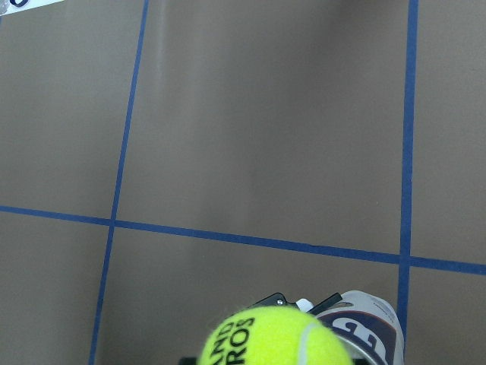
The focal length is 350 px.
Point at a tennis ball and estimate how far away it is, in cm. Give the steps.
Position in the image: (262, 334)
Edges: (209, 335), (335, 335)
Span in the image = 335 - 209 = 126 px
Physical span: about 4.6 cm
Depth = focal length * physical span / span in the image = 350 * 4.6 / 126 = 12.8 cm
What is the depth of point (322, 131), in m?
0.420
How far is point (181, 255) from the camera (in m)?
0.473
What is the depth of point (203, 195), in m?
0.473
